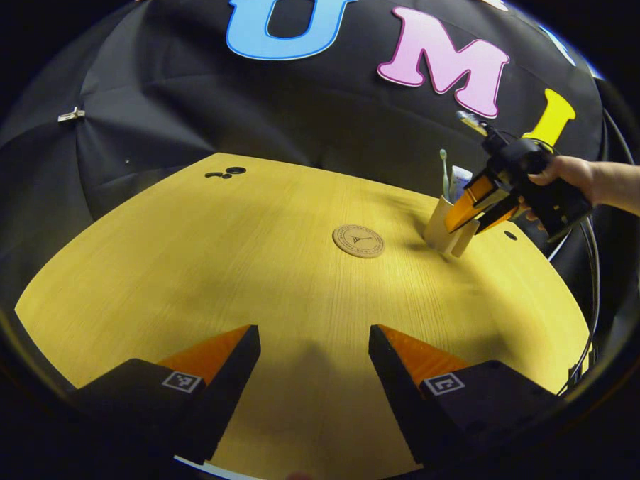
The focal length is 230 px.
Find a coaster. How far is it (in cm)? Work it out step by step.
Location: (357, 240)
Edge pixels: (332, 234), (384, 247)
Apparent size = sqrt((384 - 332)**2 + (247 - 234)**2) = 54 px
Physical size ~ 8.9 cm
Distance = focal length * physical size / apparent size = 230 * 8.9 / 54 = 37.9 cm
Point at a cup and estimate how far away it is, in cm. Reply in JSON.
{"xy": [438, 226], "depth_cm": 37.0}
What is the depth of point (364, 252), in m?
0.337
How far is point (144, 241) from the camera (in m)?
0.259
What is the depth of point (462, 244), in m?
0.343
